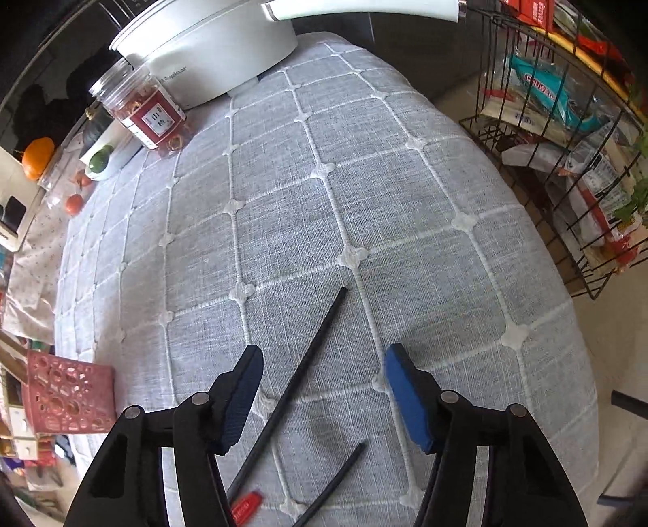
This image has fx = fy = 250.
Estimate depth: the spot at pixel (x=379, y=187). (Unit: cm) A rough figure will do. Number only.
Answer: 15
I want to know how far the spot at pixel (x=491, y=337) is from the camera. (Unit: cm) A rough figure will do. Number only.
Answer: 11
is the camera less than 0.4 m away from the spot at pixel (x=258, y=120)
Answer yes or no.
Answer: Yes
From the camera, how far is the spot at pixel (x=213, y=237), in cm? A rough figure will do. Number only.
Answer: 17
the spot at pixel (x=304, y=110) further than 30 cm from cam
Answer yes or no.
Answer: No
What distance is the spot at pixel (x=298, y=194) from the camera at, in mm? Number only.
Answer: 163
